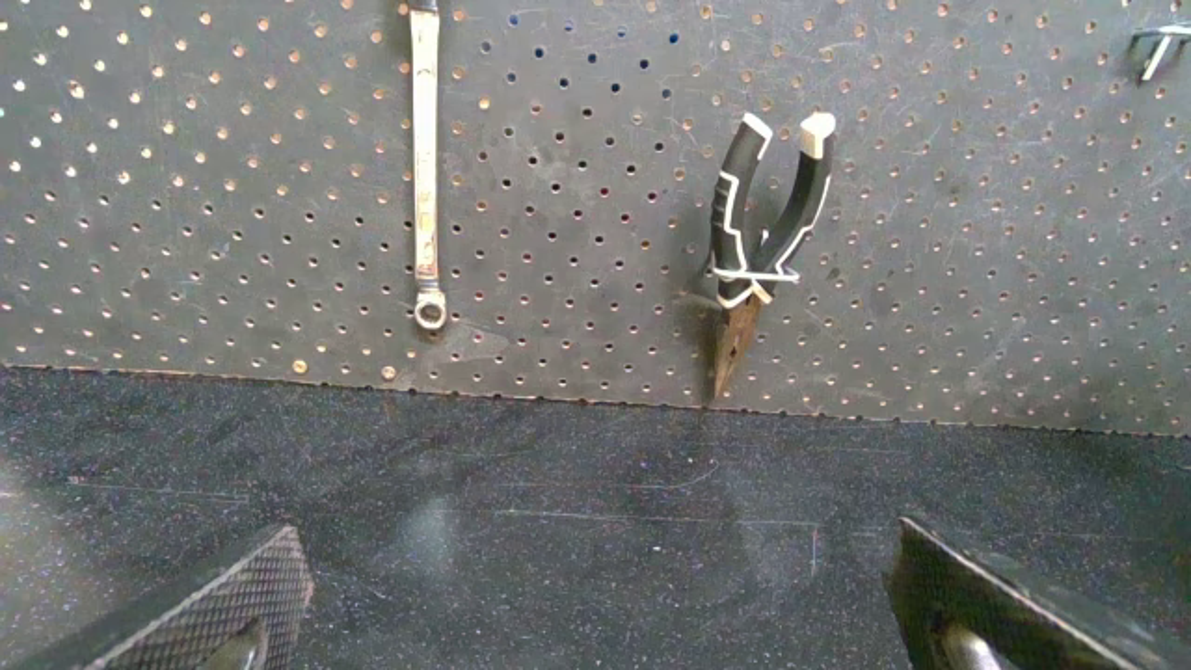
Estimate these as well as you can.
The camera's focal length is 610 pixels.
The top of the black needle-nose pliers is 18.2 cm above the table.
